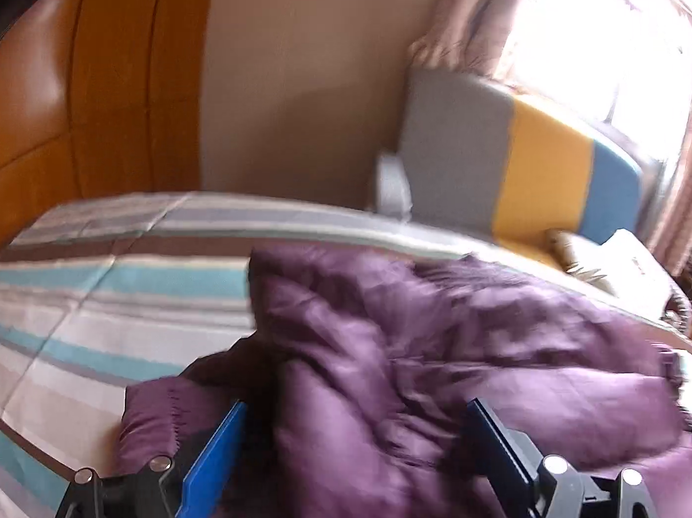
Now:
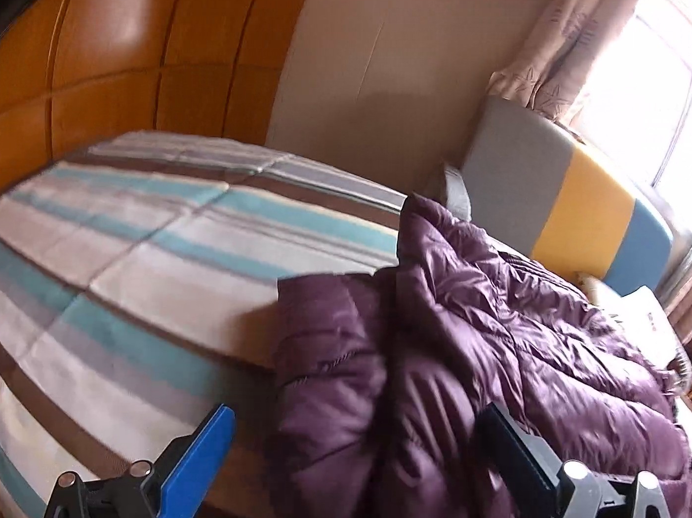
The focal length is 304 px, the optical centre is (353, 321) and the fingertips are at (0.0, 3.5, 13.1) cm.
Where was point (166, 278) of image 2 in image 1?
[51, 396]
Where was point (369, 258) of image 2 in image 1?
[243, 316]
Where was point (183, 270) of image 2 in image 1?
[63, 384]
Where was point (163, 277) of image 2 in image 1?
[49, 396]
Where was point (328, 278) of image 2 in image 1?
[157, 387]
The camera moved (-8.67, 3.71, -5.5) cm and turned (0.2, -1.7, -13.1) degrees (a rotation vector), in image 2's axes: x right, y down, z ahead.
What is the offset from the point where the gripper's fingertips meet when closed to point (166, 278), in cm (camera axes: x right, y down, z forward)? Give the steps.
In image 1: (51, 396)
Lens distortion: too large to triangulate
Depth ≈ 19.3 cm
Right of the camera ≈ -14.0 cm
Down from the camera ≈ -3.2 cm
From the fingertips = (right, down, depth) - fingertips = (-14.0, -3.2, 19.3) - (0.0, 3.5, 13.1) = (-14.0, -6.7, 6.2) cm
Between the fingers? no
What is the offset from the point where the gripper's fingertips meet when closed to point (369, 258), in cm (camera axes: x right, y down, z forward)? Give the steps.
In image 1: (243, 316)
Lens distortion: small
Corrected for the turn = (243, 316) rotated by (-0.2, 1.7, 13.1) degrees = (257, 294)
Parallax in x = 257 - 369 = -112 px
Pixels from centre = 257 - 353 = -96 px
Depth = (focal length · move right - pixels from centre · move ahead) / parallax = (304 · (-8.67) - (-96) · (-5.5)) / (-112) = (-2635.68 - 528) / (-112) = -3163.68 / (-112) = 28.2 cm
Right of the camera = (x - centre x) · depth / focal length = (369 - 353) · 28.2 / 304 = 1.5 cm
Down from the camera = (y - centre y) · depth / focal length = (258 - 321) · 28.2 / 304 = -5.8 cm
From the fingertips = (right, down, depth) - fingertips = (1.5, -5.8, 28.2) - (0.0, 3.5, 13.1) = (1.5, -9.3, 15.1) cm
Between the fingers? no
